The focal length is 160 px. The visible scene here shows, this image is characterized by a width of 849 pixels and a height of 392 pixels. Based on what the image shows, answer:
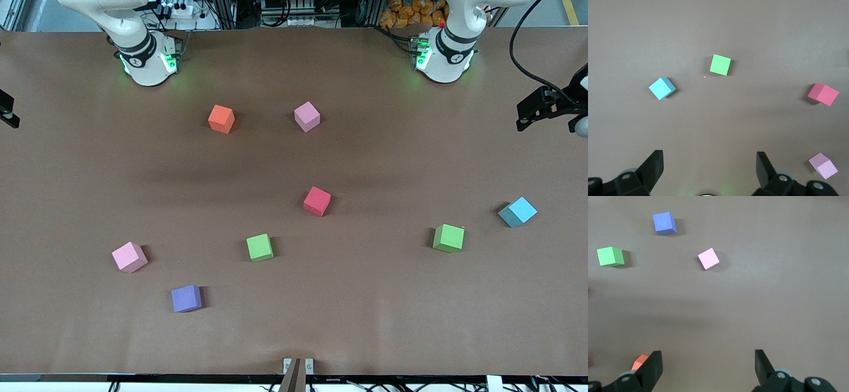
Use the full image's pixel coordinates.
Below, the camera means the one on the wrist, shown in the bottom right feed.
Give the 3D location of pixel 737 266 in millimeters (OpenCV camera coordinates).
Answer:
(74, -112, 640)

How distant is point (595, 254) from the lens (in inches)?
25.26

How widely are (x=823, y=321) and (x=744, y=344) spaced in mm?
347

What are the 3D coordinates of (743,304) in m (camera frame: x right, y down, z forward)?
(0.099, 0.042, 0.654)

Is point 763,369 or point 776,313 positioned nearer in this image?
point 763,369

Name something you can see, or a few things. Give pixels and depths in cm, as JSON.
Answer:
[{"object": "purple block", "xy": [664, 223], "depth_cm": 57.2}]

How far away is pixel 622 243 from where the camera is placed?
637mm

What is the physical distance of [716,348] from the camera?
2.205 ft

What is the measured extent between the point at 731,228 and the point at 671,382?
699mm

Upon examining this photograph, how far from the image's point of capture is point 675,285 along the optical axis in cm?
65.0

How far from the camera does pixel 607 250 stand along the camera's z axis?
1.891ft

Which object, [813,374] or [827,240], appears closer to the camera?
[827,240]

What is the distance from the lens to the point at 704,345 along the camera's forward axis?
67.1 centimetres

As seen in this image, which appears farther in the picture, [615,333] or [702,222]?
[615,333]

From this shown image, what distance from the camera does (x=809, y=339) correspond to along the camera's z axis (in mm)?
664

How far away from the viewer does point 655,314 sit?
662 mm

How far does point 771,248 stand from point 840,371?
0.603 metres

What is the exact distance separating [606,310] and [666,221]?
449mm
